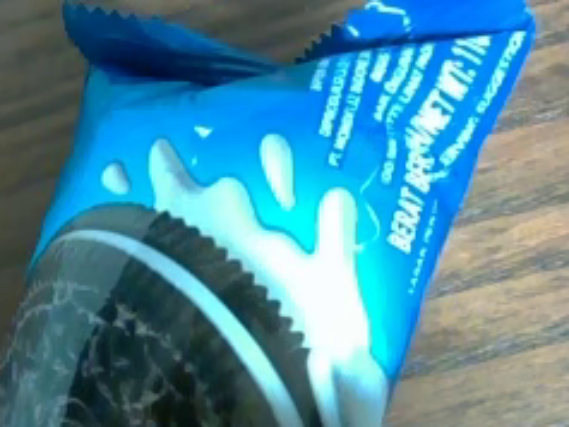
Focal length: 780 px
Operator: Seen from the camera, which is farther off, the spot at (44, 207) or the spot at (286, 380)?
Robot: spot at (44, 207)
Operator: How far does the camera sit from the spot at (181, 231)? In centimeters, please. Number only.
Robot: 7.4
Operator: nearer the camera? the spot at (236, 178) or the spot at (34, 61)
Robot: spot at (236, 178)
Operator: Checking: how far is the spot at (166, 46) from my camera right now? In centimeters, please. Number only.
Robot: 9.2
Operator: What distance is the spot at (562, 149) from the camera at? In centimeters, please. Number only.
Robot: 12.7
